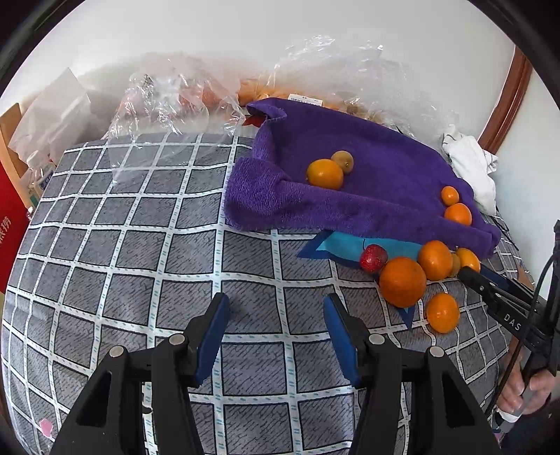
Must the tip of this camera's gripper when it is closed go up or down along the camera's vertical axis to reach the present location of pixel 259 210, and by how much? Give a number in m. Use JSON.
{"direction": "up", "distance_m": 0.058}

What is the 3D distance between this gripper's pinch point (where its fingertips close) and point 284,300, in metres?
0.009

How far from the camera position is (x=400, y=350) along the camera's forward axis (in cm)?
6.9

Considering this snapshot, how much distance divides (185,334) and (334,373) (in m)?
0.091

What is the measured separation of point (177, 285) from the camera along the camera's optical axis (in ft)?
0.425

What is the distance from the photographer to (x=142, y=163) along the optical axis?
0.186m

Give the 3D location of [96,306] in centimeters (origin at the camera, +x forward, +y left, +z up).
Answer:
(10.4, 12.3, -4.3)

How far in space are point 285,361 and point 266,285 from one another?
0.166 feet

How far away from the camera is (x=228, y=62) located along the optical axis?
11.36 inches

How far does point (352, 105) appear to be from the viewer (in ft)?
1.075

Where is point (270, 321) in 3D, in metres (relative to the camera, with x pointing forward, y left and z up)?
(0.125, 0.004, -0.048)

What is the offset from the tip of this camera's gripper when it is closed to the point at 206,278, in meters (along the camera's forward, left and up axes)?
(0.003, 0.045, 0.012)

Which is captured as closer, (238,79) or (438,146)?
(238,79)

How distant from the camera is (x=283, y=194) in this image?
5.64 inches

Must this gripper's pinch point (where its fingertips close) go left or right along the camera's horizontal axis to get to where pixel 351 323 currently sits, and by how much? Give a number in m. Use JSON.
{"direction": "right", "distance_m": 0.033}

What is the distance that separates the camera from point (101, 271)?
0.392 feet

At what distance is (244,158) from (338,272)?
0.350ft

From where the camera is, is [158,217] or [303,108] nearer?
[158,217]

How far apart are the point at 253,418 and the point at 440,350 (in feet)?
0.327

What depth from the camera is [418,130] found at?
1.151ft

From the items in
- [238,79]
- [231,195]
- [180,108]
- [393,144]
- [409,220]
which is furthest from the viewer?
[393,144]

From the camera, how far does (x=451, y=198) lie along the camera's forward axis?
235 millimetres

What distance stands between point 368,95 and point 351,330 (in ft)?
1.413

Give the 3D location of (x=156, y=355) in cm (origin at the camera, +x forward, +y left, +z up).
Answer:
(6.2, 4.4, -4.1)

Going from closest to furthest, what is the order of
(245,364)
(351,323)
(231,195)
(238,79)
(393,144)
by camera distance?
1. (351,323)
2. (245,364)
3. (231,195)
4. (238,79)
5. (393,144)

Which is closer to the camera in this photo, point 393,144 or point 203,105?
point 203,105

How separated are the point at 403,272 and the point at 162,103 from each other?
1.044 ft
